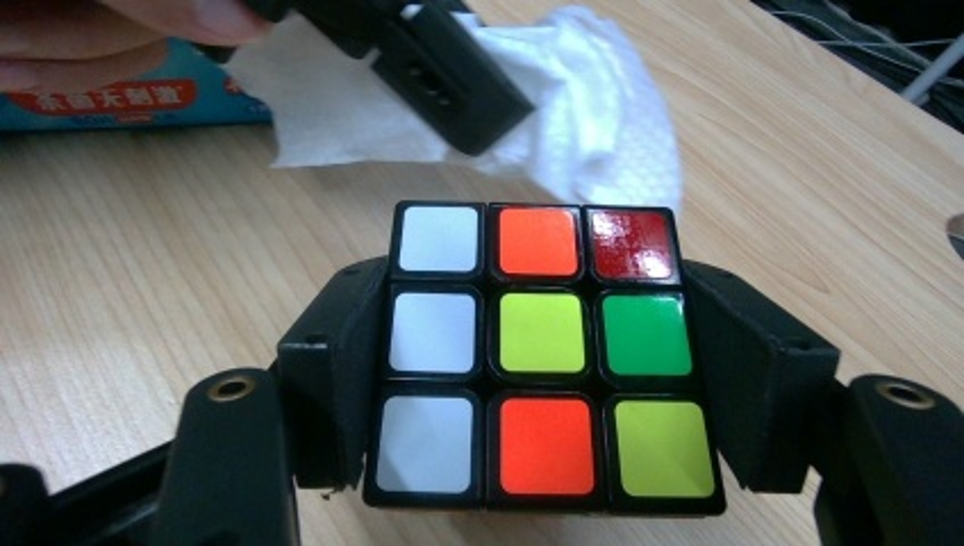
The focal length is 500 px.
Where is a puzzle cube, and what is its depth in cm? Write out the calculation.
Location: (544, 349)
Edge pixels: (384, 353), (695, 362)
Apparent size = sqrt((695 - 384)**2 + (362 - 353)**2) = 311 px
Physical size ~ 5.4 cm
Distance from the camera = focal length * physical size / apparent size = 500 * 5.4 / 311 = 8.7 cm
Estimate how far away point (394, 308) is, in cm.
9.0
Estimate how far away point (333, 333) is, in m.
0.070
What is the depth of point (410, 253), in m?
0.094
